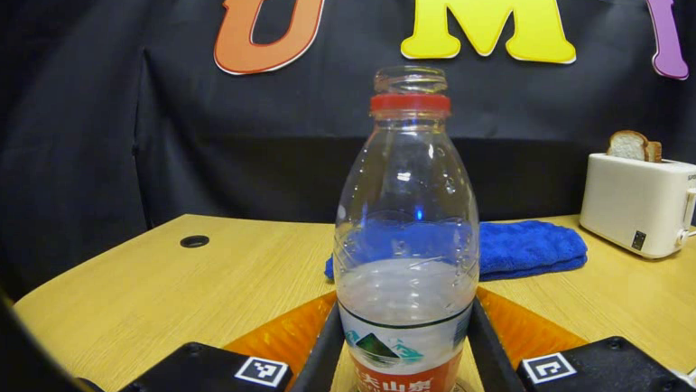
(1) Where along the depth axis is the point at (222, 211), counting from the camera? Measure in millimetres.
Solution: The camera is 606 mm from the point at (222, 211).
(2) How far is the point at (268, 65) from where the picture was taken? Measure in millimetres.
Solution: Depth: 490 mm.
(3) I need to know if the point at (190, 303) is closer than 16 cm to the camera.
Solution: Nope
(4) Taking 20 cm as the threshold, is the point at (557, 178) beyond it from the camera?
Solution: Yep
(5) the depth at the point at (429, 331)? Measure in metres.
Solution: Around 0.095 m.
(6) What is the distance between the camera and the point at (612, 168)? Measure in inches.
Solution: It's 11.8 in away.
